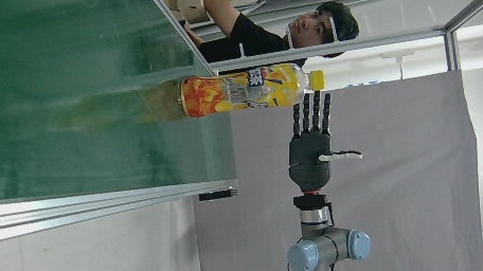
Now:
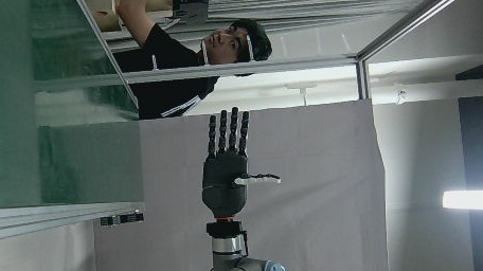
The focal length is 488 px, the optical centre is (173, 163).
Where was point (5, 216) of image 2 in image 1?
[141, 193]
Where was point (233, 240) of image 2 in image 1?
[319, 212]
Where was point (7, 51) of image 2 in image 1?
[135, 86]
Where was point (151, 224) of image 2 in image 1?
[245, 199]
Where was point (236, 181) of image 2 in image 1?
[320, 158]
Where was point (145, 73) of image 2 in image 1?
[233, 61]
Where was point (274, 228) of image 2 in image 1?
[363, 199]
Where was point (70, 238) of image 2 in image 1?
[173, 212]
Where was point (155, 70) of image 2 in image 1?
[242, 57]
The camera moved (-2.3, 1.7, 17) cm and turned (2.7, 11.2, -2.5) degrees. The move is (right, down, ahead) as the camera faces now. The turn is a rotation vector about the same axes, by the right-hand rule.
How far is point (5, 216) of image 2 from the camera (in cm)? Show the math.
Match in image 1: (141, 193)
Lens distortion: small
With the camera's turn undone = (141, 193) rotated by (-2.7, -11.2, 2.5) degrees = (40, 214)
Shift in x = 40 − 5 = 35 px
Pixels from centre = 40 − 173 = -133 px
Depth = (focal length × move right − pixels from centre × move ahead) ÷ shift = (488 × (-2.3) − (-133) × 17) ÷ 35 = (-1122.4 − (-2261)) ÷ 35 = 1138.6 ÷ 35 = 32.5 cm
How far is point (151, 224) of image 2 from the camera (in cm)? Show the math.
Match in image 1: (245, 199)
Lens distortion: small
With the camera's turn undone = (245, 199) rotated by (-2.7, -11.2, 2.5) degrees = (147, 223)
Shift in x = 147 − 151 = -4 px, too small to triangulate
Depth by eye ≈ 161.2 cm
